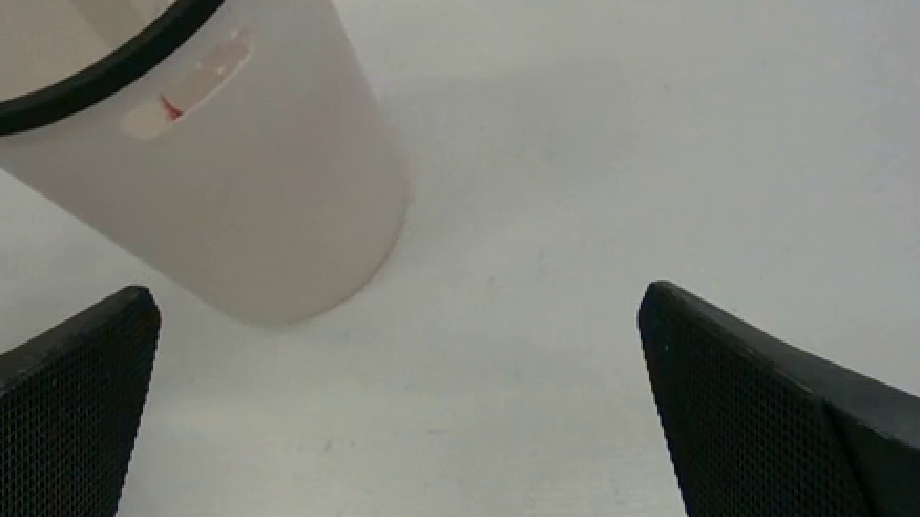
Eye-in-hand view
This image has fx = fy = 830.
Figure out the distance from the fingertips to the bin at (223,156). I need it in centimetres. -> 21.5
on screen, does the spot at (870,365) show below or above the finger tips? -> below
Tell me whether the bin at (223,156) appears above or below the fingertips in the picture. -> above
